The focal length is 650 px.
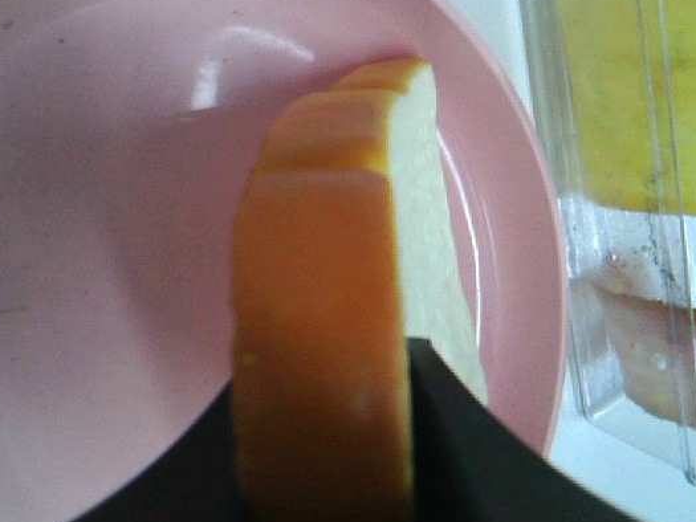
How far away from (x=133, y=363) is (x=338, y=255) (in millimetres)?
100

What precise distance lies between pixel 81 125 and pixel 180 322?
0.052 metres

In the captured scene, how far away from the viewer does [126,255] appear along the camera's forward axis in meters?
0.150

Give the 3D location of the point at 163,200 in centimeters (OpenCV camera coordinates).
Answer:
(-4.4, -1.4, 15.4)

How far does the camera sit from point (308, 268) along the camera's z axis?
0.070 meters

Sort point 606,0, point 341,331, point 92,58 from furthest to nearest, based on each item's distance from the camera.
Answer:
point 606,0
point 92,58
point 341,331

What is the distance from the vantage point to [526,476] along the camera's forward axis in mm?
77

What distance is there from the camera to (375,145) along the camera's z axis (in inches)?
3.31

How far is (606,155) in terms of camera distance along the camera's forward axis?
0.725 ft

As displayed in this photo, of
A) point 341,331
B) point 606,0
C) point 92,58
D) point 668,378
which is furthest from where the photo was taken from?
point 668,378

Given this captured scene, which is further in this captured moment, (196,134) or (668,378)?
(668,378)

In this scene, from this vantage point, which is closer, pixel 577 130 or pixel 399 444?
pixel 399 444

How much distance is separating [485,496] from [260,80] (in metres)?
0.121

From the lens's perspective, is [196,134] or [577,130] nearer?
[196,134]

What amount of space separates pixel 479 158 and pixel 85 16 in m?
0.115

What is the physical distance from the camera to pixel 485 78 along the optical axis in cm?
17.7

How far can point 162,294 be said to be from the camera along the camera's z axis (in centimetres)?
15.7

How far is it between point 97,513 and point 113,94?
0.328ft

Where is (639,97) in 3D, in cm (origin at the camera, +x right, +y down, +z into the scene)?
(8.9, -5.0, 20.0)

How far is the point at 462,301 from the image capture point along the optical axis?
0.675 ft

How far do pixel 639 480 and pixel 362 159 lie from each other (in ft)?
0.926

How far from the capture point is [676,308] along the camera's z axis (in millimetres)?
214

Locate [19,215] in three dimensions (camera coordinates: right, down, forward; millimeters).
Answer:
(-68, -10, 136)
